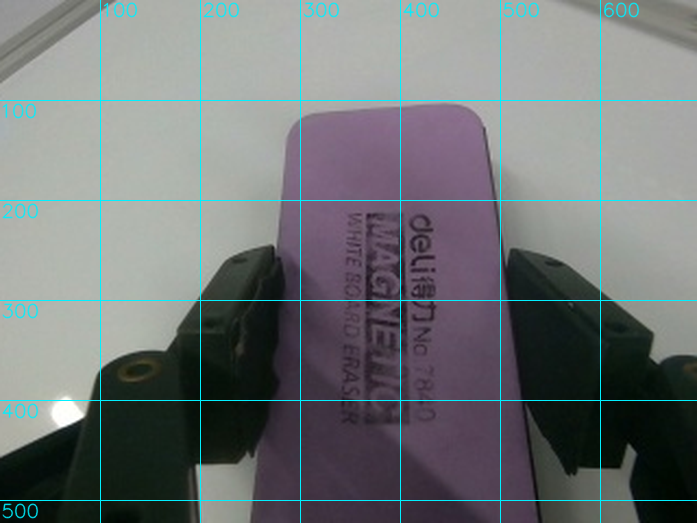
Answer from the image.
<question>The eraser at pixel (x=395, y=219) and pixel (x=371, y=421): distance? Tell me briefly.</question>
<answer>Best guess: 0.039 meters.</answer>
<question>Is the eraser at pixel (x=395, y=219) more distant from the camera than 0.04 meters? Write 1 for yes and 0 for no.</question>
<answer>1</answer>
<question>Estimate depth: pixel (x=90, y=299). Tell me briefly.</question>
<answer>About 0.142 meters from the camera.</answer>
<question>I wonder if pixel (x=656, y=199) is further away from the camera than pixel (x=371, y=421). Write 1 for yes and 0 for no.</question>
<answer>1</answer>
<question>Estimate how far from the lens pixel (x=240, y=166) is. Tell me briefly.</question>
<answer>About 0.158 meters.</answer>
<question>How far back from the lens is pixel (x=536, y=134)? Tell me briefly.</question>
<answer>0.151 meters.</answer>
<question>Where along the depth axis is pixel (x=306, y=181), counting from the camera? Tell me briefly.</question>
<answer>Roughly 0.100 meters from the viewpoint.</answer>
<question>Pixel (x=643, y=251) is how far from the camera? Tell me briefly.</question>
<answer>Looks like 0.131 meters.</answer>
